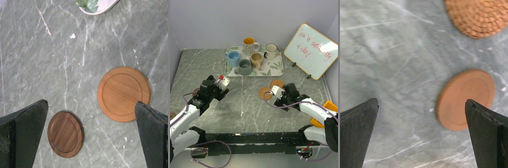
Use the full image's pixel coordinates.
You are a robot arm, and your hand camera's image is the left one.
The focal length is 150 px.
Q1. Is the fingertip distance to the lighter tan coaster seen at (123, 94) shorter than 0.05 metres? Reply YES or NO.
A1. NO.

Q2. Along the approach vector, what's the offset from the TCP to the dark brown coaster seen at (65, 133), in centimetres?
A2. That'd be 3.1 centimetres.

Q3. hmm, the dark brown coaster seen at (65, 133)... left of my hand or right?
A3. Should be left.

